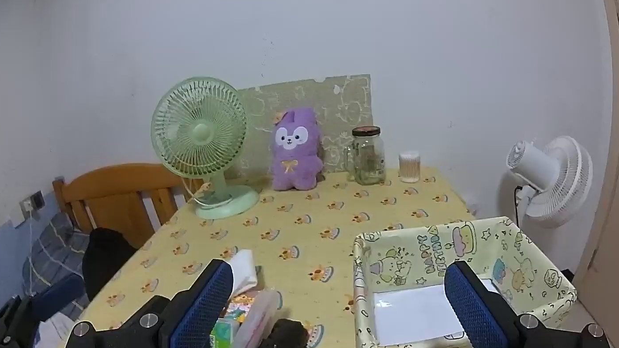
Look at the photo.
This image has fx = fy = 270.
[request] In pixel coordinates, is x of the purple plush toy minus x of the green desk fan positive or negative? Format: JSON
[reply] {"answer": "positive"}
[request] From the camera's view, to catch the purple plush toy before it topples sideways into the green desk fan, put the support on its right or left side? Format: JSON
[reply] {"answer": "left"}
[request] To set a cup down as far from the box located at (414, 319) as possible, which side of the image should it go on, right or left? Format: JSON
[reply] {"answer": "left"}
